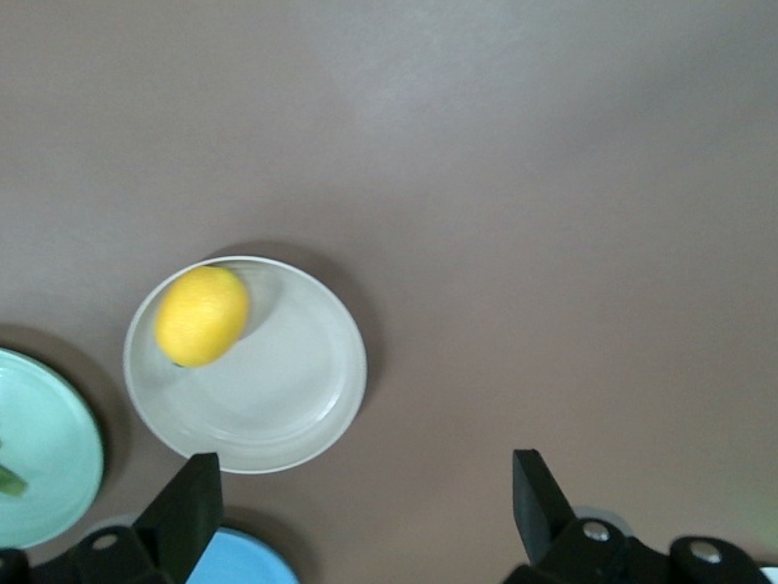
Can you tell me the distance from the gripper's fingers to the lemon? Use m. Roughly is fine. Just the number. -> 0.25
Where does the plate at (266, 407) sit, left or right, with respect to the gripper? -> left
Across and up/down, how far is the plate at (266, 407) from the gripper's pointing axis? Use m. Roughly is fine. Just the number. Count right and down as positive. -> [-0.11, 0.09]
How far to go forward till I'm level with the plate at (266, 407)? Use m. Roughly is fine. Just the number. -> 0.28
